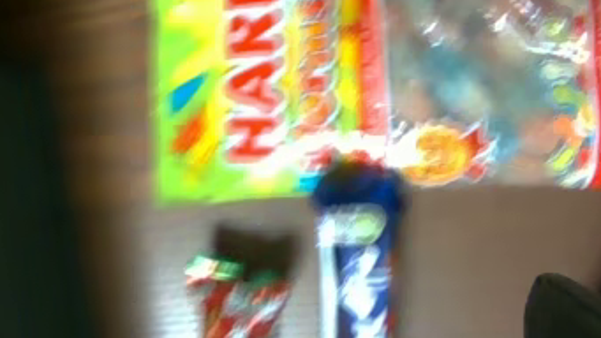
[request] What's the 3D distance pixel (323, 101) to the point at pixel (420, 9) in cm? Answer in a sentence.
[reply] They're about 4.7 centimetres apart.
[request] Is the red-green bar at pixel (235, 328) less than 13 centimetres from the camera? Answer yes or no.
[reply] No
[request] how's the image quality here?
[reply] Blurry, with some glare
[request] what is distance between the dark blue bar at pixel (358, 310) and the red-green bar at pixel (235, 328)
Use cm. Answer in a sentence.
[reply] That's roughly 4.6 centimetres.
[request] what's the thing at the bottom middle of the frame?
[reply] It's a narrow dark blue wrapped bar with white markings.
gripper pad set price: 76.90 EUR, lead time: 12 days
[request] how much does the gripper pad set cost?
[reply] The gripper pad set costs 76.90 EUR.
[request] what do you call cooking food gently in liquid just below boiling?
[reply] Simmering
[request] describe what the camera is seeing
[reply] A blurry view of a colourful Haribo bag with a clear section showing sweets, plus a dark blue bar and a red and green wrapped item on a brownish surface.
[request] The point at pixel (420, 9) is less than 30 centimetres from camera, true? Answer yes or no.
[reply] Yes
